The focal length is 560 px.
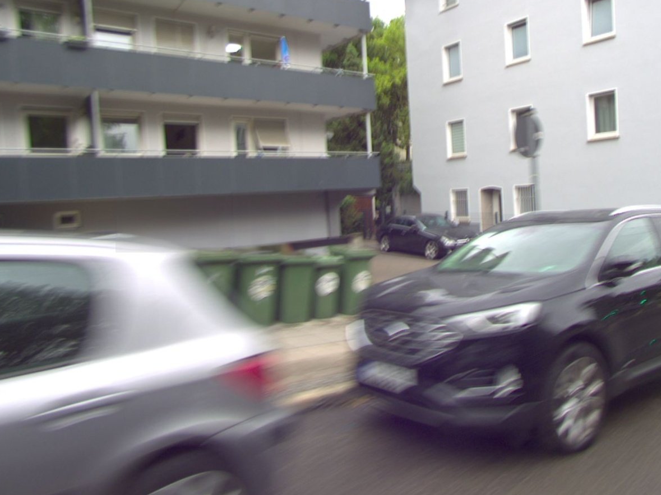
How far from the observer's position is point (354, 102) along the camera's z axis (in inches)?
765

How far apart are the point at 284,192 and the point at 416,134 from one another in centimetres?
939

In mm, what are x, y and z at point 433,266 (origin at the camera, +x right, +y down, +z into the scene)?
(971, 169, 5133)

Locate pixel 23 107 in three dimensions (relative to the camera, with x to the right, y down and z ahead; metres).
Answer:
(-7.99, -3.58, 15.53)

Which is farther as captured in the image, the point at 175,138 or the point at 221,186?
the point at 175,138

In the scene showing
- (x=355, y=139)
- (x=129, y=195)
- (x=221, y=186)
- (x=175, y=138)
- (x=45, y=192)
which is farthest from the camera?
(x=355, y=139)

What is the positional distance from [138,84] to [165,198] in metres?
3.40

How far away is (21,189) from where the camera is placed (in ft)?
47.2

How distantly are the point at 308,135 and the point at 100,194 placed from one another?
754 cm

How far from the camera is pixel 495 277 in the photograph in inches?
158

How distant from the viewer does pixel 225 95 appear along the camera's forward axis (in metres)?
16.9

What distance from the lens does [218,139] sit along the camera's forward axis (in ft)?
60.3

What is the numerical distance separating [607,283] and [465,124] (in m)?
20.7

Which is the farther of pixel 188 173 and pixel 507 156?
pixel 507 156

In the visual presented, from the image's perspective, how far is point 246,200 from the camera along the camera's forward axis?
18952 mm

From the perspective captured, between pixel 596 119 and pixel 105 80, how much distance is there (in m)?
17.3

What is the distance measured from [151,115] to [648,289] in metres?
15.8

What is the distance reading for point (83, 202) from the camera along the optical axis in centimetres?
1639

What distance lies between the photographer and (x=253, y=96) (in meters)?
17.5

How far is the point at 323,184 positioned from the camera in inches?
744

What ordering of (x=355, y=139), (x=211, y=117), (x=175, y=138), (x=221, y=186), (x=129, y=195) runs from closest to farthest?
(x=129, y=195), (x=221, y=186), (x=211, y=117), (x=175, y=138), (x=355, y=139)

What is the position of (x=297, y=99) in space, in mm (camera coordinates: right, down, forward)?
(-1028, -4667, 18274)

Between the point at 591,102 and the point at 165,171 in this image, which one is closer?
the point at 165,171
